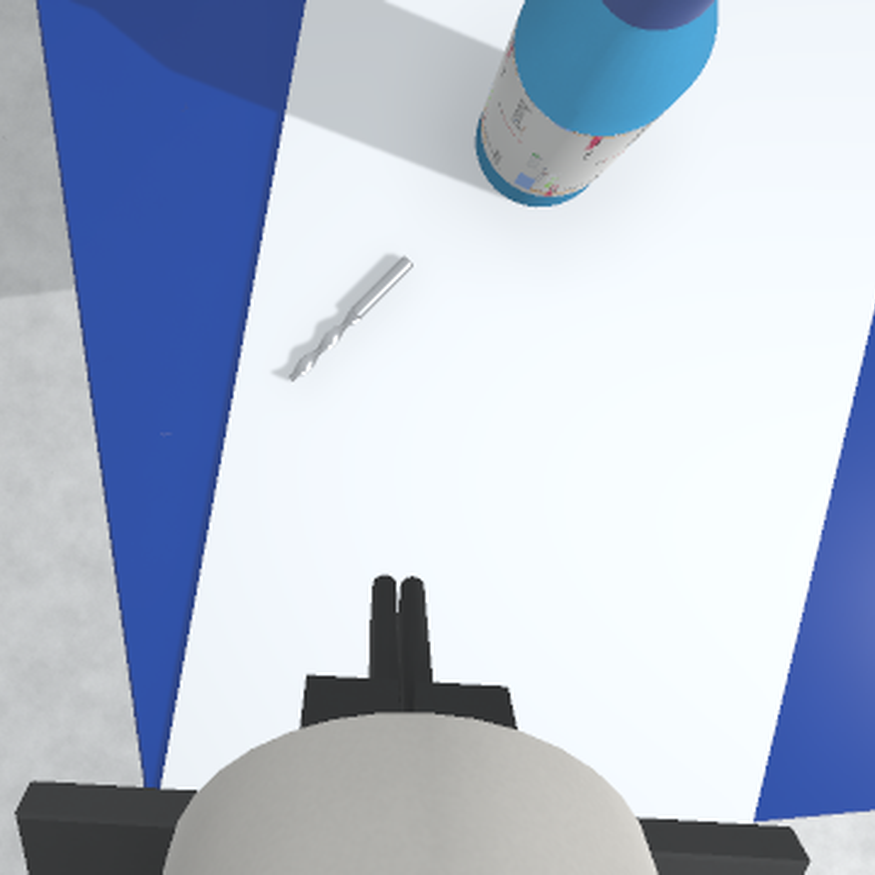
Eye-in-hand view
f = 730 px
Starting from the current fingertip position, how should the arm move in the gripper frame to reach the bottle?
(A) 0.046 metres right, then 0.100 metres down, then 0.078 metres forward
(B) 0.046 metres left, then 0.100 metres up, then 0.078 metres forward
(C) 0.046 metres right, then 0.100 metres up, then 0.078 metres forward
(D) 0.046 metres left, then 0.100 metres down, then 0.078 metres forward
(C)
How deep is the drill bit relative to the fingertips, in the gripper's pointing direction?
(A) 0.031 metres
(B) 0.143 metres
(C) 0.067 metres
(D) 0.308 metres
(B)
Aligning with the drill bit. Lateral correction? Vertical correction?
(A) 0.014 metres left, then 0.024 metres up
(B) 0.014 metres left, then 0.024 metres down
(A)
How much left-right adjustment before the fingers are lined up with the spot at pixel 871,399?
(A) 0.184 metres left
(B) 0.184 metres right
(B)
what correction lines the end effector up with the spot at pixel 672,764? horizontal and vertical
(A) 0.113 metres left, then 0.138 metres down
(B) 0.113 metres right, then 0.138 metres down
(C) 0.113 metres right, then 0.138 metres up
(D) 0.113 metres left, then 0.138 metres up
(B)
In the hand cam, gripper up or down to aim squarely at the spot at pixel 764,640?
(A) up
(B) down
(B)
